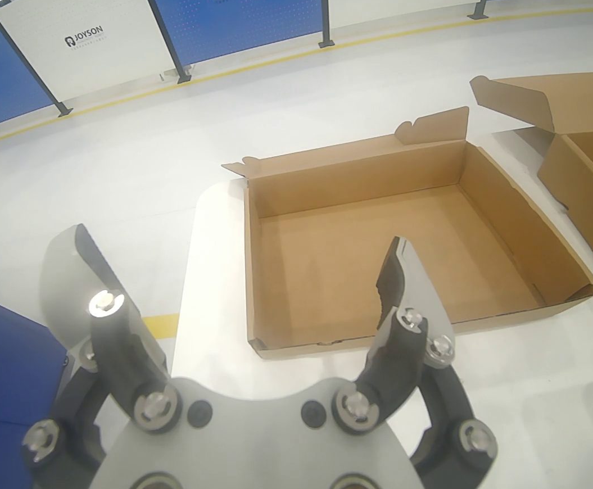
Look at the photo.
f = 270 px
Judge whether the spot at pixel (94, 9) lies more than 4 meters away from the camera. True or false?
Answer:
false
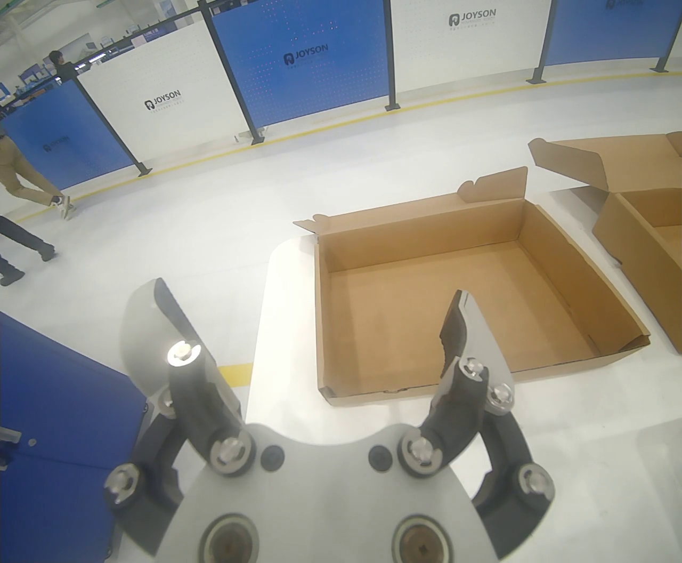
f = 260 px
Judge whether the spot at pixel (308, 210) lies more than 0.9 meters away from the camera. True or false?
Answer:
true
